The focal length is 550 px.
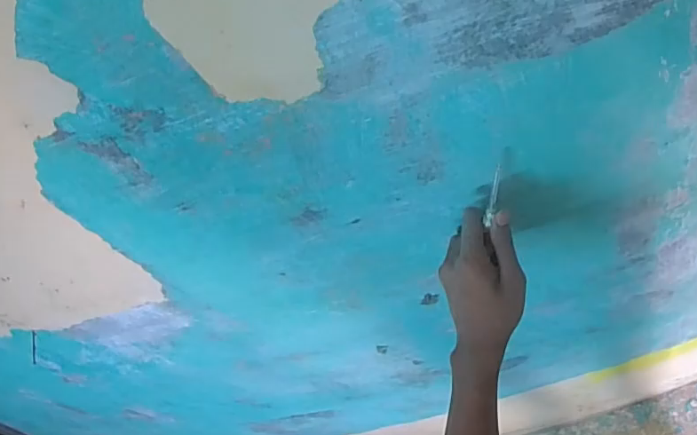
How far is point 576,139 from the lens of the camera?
1.472 feet

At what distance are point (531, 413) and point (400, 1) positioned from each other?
1.513 meters

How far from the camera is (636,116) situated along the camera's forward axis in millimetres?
424

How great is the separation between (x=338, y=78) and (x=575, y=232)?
368 mm

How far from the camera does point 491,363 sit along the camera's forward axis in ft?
1.598

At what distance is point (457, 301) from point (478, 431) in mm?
124

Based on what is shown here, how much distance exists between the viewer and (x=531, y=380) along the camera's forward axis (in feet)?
3.783

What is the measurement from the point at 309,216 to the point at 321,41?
21.1 cm

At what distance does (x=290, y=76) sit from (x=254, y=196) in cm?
15.3

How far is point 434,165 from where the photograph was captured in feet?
1.539

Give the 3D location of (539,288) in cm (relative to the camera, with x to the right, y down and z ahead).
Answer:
(26.3, 10.4, 73.4)

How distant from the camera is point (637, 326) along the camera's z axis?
95.6 cm

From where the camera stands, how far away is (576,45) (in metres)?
0.354

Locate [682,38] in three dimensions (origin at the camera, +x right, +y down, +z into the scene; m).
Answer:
(0.250, -0.136, 0.343)

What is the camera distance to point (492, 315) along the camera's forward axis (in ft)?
1.569

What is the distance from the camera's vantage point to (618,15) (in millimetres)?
329

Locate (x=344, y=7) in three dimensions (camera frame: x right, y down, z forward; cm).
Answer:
(-0.8, -12.8, 32.6)
